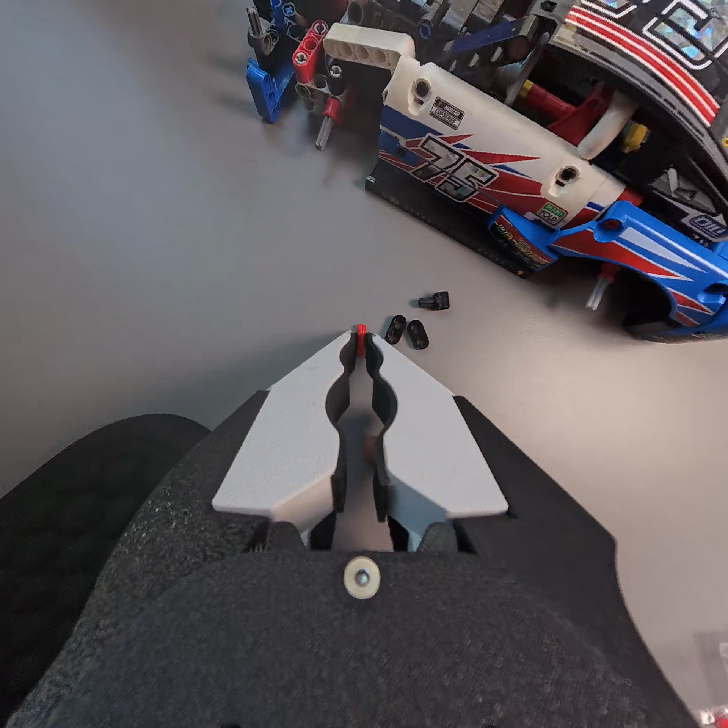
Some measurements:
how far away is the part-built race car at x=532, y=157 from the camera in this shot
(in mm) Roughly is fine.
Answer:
Around 116 millimeters
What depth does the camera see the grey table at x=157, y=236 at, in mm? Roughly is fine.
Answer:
Around 153 millimeters
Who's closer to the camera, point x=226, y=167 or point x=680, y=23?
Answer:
Point x=680, y=23
